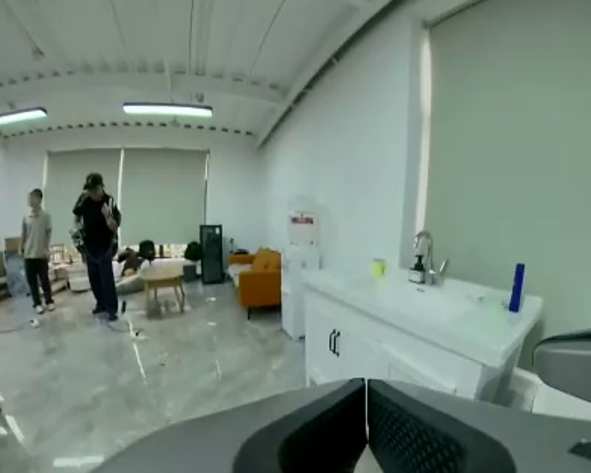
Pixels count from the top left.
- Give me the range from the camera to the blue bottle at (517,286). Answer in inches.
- 21.3 inches
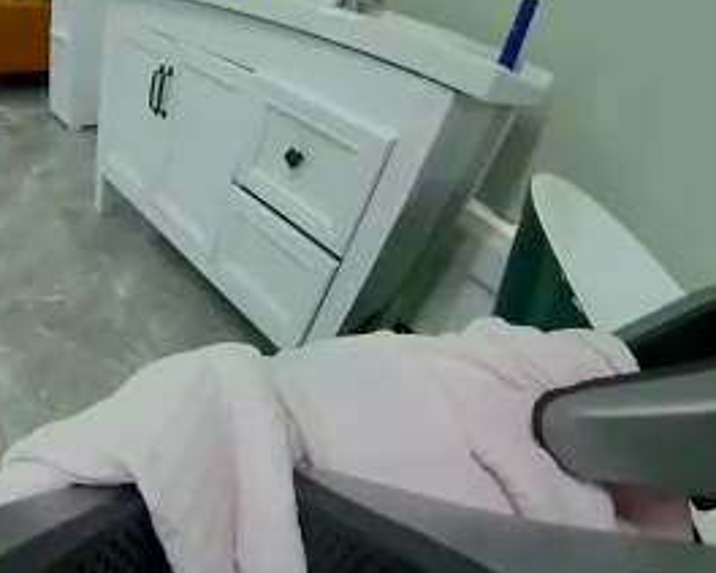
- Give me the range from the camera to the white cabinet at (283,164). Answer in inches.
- 27.4 inches
